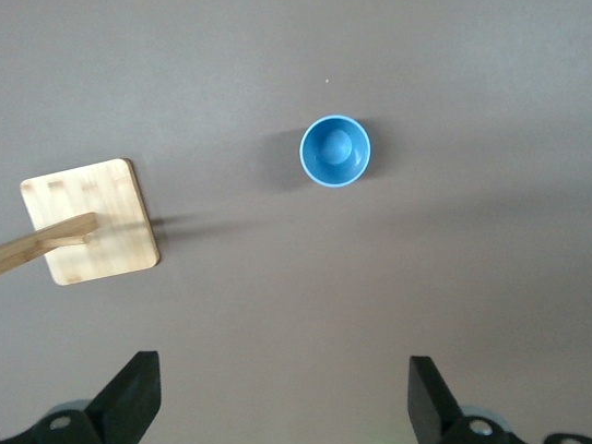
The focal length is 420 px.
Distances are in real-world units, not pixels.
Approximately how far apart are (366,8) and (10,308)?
0.668 metres

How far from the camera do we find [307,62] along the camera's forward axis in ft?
1.790

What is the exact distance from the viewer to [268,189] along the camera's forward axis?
58.7cm

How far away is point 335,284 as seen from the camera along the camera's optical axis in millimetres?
612

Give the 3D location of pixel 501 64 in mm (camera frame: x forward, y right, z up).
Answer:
(532, 266, 203)

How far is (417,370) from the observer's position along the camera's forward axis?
138 millimetres

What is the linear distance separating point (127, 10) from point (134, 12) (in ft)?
0.033

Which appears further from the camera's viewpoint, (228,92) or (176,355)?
(176,355)

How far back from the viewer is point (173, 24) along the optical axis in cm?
54.5

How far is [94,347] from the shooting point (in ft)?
2.159

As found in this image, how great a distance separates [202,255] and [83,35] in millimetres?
330

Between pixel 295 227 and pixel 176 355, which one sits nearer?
pixel 295 227

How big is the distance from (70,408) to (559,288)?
654 millimetres

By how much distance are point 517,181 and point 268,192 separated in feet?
1.118

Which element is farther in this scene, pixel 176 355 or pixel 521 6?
pixel 176 355

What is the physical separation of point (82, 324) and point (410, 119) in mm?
565

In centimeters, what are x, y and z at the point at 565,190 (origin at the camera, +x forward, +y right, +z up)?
(56.2, 36.9, 4.4)

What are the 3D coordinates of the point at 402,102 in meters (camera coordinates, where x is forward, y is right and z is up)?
(0.550, 0.140, 0.158)

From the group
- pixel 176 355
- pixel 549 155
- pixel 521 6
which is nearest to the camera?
pixel 521 6

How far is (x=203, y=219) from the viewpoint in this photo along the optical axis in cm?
60.2

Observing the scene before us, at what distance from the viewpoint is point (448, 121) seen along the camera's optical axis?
552 millimetres

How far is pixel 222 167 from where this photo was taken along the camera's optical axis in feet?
1.913

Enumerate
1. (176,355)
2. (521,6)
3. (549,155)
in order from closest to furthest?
1. (521,6)
2. (549,155)
3. (176,355)
